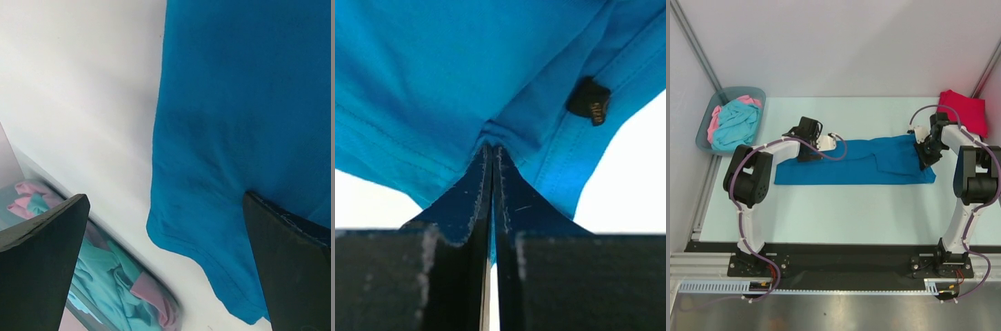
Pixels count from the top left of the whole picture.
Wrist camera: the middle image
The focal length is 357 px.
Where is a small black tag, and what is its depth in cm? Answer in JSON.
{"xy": [590, 100], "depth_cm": 12.8}
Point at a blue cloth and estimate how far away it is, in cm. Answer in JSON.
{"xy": [426, 23], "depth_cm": 12.1}
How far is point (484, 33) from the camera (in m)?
0.119
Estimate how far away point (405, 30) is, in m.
0.124
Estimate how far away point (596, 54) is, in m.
0.122
